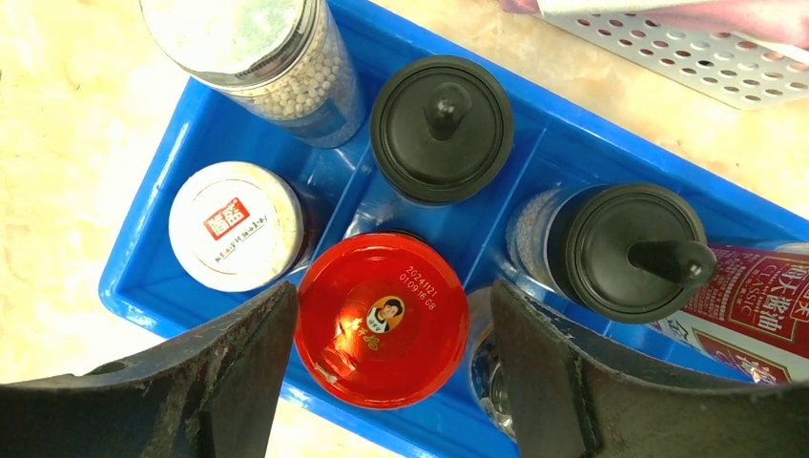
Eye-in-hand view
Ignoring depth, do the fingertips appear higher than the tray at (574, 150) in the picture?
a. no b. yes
a.

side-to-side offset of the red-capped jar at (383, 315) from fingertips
4 mm to the left

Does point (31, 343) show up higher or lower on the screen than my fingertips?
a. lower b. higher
a.

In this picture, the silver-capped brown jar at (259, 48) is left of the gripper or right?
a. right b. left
b.

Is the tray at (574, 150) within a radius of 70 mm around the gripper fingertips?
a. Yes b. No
b.

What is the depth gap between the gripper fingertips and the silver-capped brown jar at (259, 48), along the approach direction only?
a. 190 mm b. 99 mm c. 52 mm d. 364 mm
c.

